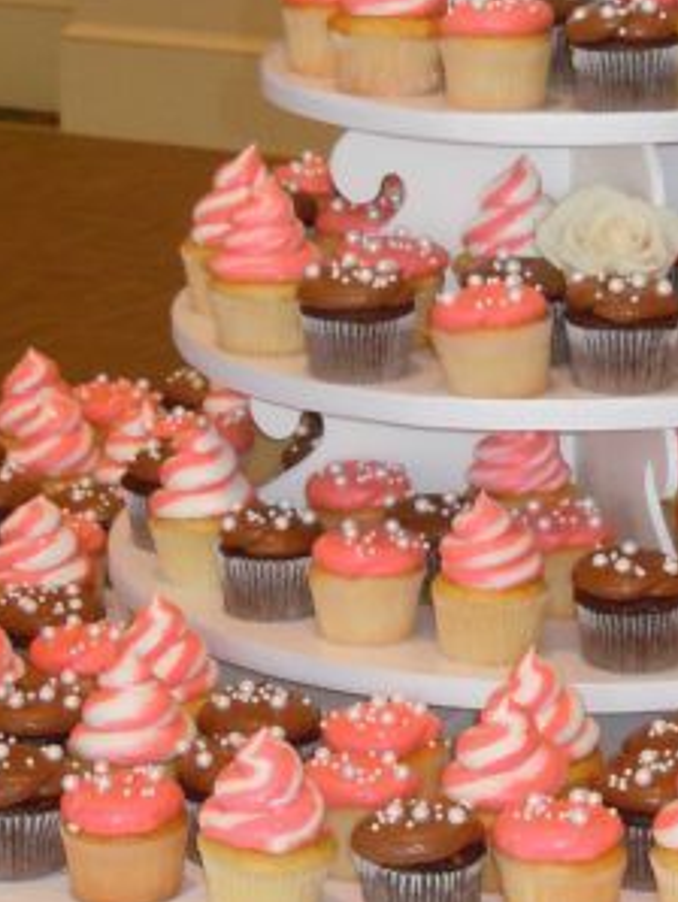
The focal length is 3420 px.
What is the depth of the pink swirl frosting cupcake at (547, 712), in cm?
300.6
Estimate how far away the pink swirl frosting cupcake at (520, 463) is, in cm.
337.9
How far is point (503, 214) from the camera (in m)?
3.365
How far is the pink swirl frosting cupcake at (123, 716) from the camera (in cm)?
302.3
